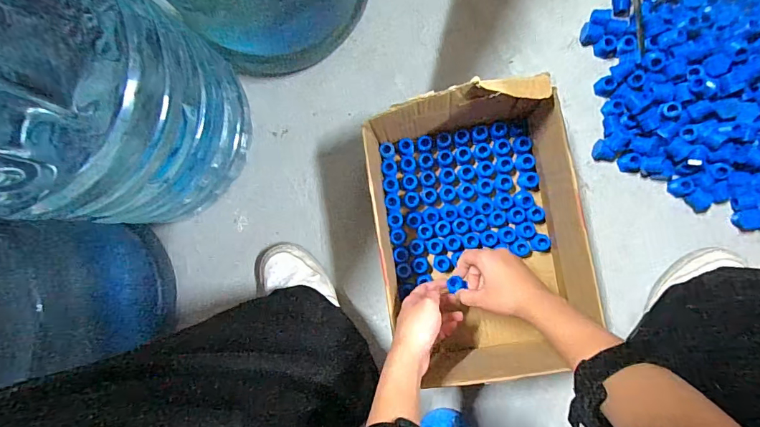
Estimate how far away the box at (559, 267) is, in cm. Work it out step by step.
Opposite edges: (452, 86), (509, 379)
True span ≈ 35.9 cm
Span in the image = √((509 - 452)² + (379 - 86)²) = 298 px
Focal length ≈ 410 px
Depth = focal length · true span / span in the image = 410 · 35.9 / 298 = 49.4 cm
